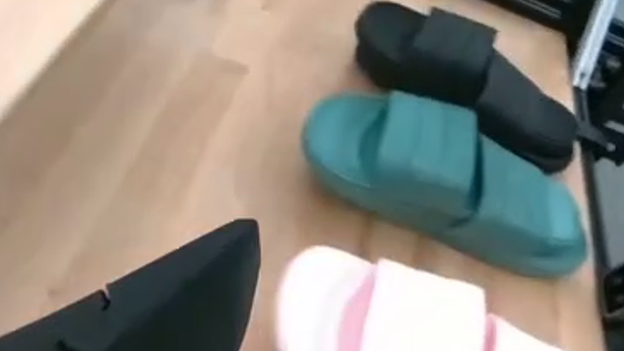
line length the surface at (498, 91) to the surface at (123, 143): 13 in
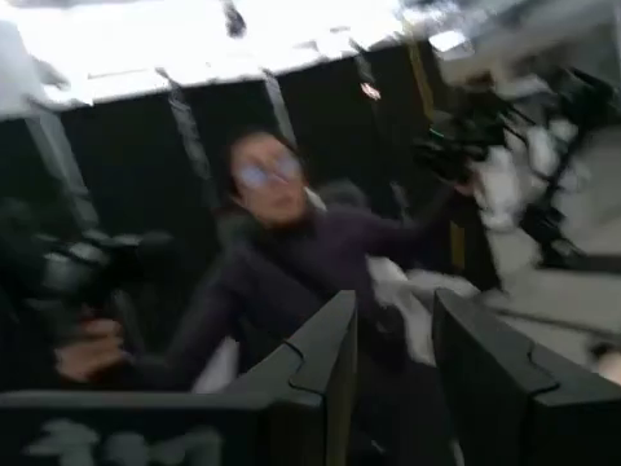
line length the surface at (144, 71) to the surface at (334, 33): 62 in
